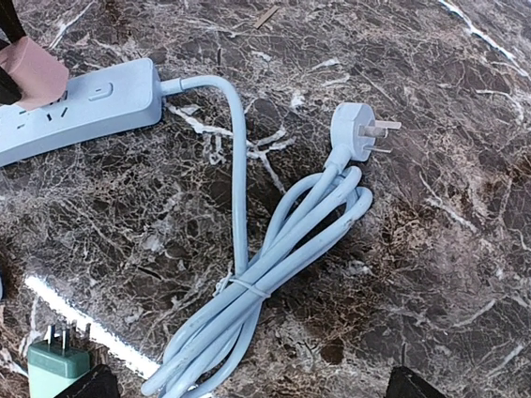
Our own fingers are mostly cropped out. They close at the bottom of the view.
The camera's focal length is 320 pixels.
planar gripper move to the power strip at column 115, row 99 (inches; use signs: + is right and down): [-3.6, -3.2]
left-right and up-down from the gripper axis to the pink plug (inches; positive means right and down): [-5.1, -4.1]
